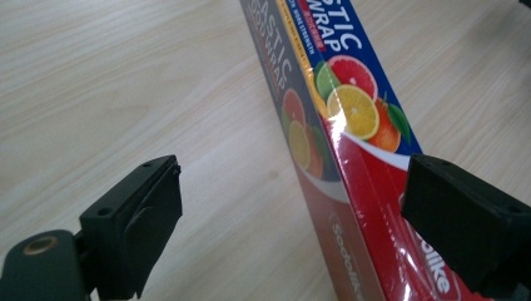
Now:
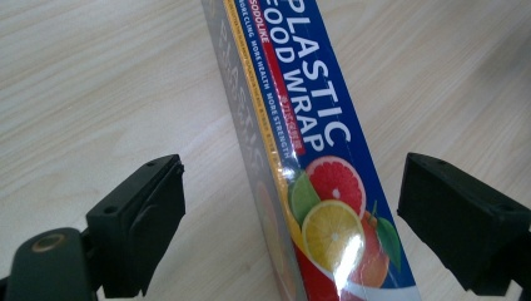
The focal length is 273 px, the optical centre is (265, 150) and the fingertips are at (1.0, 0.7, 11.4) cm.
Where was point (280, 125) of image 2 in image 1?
[305, 31]
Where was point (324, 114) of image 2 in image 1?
[339, 28]
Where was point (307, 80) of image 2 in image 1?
[325, 4]
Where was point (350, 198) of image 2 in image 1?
[364, 86]
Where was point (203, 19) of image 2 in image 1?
out of view
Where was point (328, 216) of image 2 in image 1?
[348, 95]
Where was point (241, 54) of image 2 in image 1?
out of view
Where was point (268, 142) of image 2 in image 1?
[296, 43]
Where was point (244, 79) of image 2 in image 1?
[275, 5]
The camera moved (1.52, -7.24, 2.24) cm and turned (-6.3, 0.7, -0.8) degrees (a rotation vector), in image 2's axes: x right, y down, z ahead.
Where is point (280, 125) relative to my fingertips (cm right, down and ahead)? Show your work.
In image 1: (305, 31)
Lens distortion: small
Corrected for the turn = (305, 31) rotated by (6.3, -0.7, 0.8) degrees = (306, -6)
Shift in y = -6 - 125 = -131 px
Pixels from centre = -6 - 150 = -156 px
Depth = (focal length * move down - pixels from centre * move ahead) / shift = (273 * (-7.24) - (-156) * 2.24) / (-131) = (-1976.52 - (-349.44)) / (-131) = -1627.08 / (-131) = 12.4 cm
Right of the camera = (x - centre x) * depth / focal length = (280 - 265) * 12.4 / 273 = 0.7 cm
Down from the camera = (y - centre y) * depth / focal length = (125 - 150) * 12.4 / 273 = -1.1 cm
From the fingertips = (right, down, depth) - fingertips = (0.7, -1.1, 12.4) - (1.0, 0.7, 11.4) = (-0.3, -1.8, 1.0) cm
Between the fingers? no
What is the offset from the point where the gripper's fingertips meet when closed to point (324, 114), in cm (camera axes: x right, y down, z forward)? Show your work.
In image 1: (339, 28)
Lens distortion: small
Corrected for the turn = (339, 28) rotated by (6.3, -0.7, 0.8) degrees = (342, -8)
Shift in y = -8 - 114 = -122 px
Pixels from centre = -8 - 150 = -158 px
Depth = (focal length * move down - pixels from centre * move ahead) / shift = (273 * (-7.24) - (-158) * 2.24) / (-122) = (-1976.52 - (-353.92)) / (-122) = -1622.6 / (-122) = 13.3 cm
Right of the camera = (x - centre x) * depth / focal length = (324 - 265) * 13.3 / 273 = 2.9 cm
Down from the camera = (y - centre y) * depth / focal length = (114 - 150) * 13.3 / 273 = -1.8 cm
From the fingertips = (right, down, depth) - fingertips = (2.9, -1.8, 13.3) - (1.0, 0.7, 11.4) = (1.9, -2.5, 1.9) cm
Between the fingers? no
